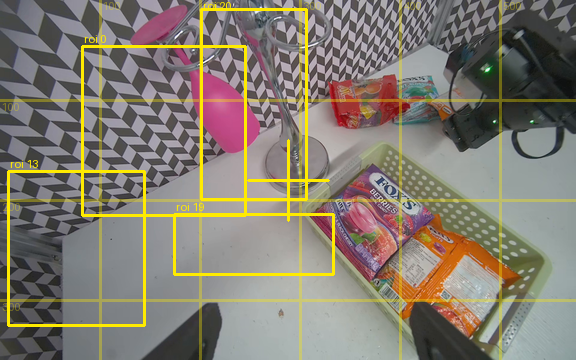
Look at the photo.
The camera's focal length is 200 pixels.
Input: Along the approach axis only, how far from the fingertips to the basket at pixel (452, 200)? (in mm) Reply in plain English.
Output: Moving straight along its axis, the tool tip reaches the level of the basket at pixel (452, 200) after 229mm.
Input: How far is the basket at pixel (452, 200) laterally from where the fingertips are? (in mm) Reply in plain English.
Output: The TCP must translate sideways to align with the basket at pixel (452, 200), by 240mm to the right.
